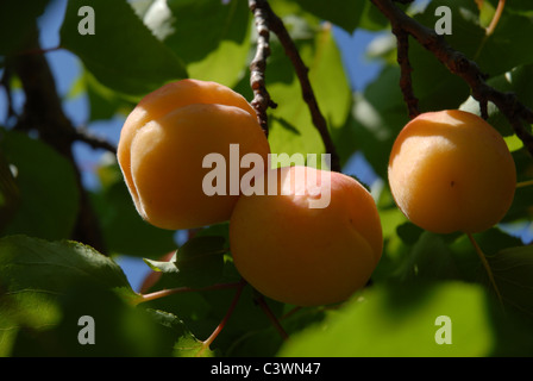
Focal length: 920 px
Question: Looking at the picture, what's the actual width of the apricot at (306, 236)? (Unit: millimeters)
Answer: The span of the apricot at (306, 236) from edge to edge is 47 mm.

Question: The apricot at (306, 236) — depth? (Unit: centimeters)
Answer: Seen from the camera, the apricot at (306, 236) lies at a depth of 28.2 cm.

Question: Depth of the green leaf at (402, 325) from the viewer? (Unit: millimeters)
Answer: Looking through the camera, the green leaf at (402, 325) is about 229 mm away.

